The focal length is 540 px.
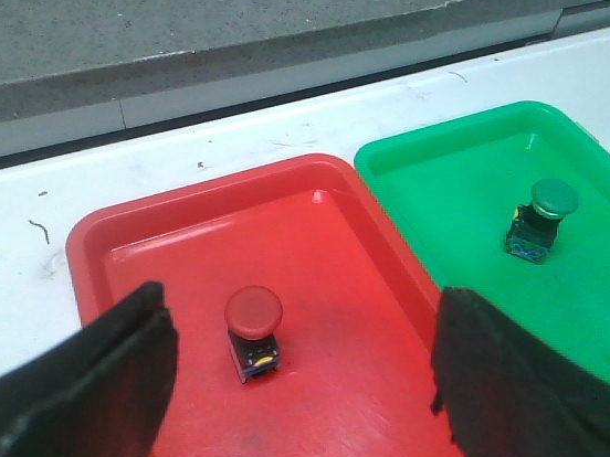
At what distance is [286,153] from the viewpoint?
0.566m

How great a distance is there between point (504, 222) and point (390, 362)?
0.634 ft

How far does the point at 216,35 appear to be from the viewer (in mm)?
528

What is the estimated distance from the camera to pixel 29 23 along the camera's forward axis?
51.7 centimetres

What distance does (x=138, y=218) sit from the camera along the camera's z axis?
47.0 cm

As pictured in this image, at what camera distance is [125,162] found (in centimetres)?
54.4

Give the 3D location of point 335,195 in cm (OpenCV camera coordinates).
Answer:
(2.9, -3.1, 52.0)

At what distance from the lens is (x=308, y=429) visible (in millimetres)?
390

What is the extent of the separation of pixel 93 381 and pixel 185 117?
1.761 feet

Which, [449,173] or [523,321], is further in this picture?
[449,173]

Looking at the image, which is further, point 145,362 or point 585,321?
point 585,321

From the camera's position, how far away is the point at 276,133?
586 mm

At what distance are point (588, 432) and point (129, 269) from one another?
434 mm

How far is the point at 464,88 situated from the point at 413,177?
0.577 ft

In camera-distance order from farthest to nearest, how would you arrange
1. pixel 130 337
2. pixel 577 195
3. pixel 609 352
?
pixel 577 195
pixel 609 352
pixel 130 337

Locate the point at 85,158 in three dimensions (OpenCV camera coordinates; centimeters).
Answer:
(-21.9, -7.0, 54.3)

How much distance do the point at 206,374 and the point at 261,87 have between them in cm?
32.4

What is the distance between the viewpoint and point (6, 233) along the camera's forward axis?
1.577 feet

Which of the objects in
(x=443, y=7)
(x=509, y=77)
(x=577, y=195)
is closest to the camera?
(x=577, y=195)

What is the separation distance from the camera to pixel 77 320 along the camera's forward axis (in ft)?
1.419

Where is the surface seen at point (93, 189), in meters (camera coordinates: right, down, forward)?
(-0.201, -0.038, 0.519)

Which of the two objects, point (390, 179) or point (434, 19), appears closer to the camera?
point (390, 179)

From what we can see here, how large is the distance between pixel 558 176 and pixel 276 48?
1.062 feet
